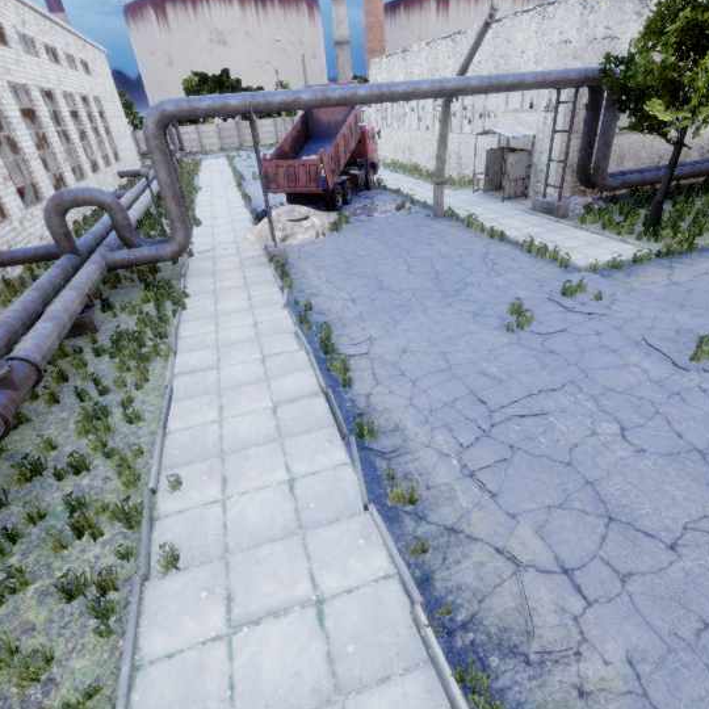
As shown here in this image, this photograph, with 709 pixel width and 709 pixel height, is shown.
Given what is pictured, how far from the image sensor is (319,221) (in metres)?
19.6

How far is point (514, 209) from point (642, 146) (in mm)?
7074

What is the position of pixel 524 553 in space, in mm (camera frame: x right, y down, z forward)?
(2100, 2453, 5056)

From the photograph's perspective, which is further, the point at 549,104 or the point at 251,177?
the point at 251,177

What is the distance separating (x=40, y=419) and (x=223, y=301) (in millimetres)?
5877

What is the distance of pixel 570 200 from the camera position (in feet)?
62.6

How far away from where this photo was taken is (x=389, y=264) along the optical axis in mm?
14769

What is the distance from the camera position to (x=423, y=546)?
514 centimetres

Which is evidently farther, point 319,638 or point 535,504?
point 535,504

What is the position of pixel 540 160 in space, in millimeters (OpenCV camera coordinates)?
(9029, -9371, 20293)

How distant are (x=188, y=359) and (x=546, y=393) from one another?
790 centimetres

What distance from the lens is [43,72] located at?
1021 inches

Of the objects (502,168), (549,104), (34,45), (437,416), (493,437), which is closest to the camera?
(493,437)

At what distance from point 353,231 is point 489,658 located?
17145 mm

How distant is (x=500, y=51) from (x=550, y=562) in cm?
2476

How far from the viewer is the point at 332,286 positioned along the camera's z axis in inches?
527

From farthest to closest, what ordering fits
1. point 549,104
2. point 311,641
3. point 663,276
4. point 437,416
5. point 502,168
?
1. point 502,168
2. point 549,104
3. point 663,276
4. point 437,416
5. point 311,641

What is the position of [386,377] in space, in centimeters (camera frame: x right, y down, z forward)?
(68, 48, 872)

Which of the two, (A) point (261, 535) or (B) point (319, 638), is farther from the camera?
(A) point (261, 535)

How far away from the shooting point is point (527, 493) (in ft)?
19.3

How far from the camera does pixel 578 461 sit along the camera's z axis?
247 inches

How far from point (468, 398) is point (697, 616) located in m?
4.34

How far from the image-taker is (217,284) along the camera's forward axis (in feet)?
47.6
